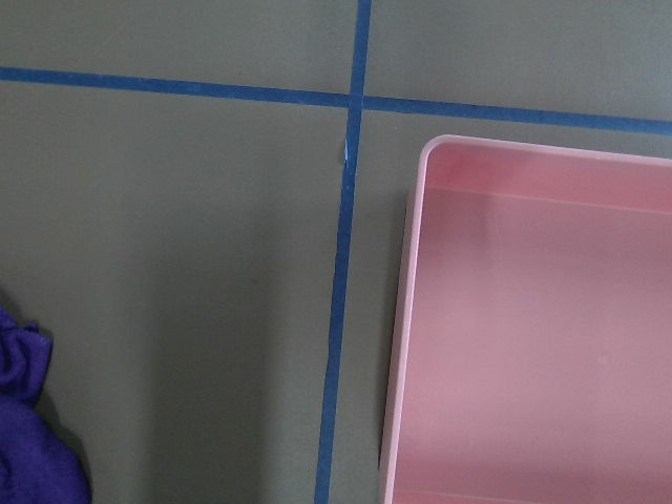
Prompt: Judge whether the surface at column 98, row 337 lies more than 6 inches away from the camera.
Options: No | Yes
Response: Yes

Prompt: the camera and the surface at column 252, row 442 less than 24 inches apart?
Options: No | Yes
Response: Yes

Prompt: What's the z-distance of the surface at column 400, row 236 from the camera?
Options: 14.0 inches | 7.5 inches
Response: 14.0 inches

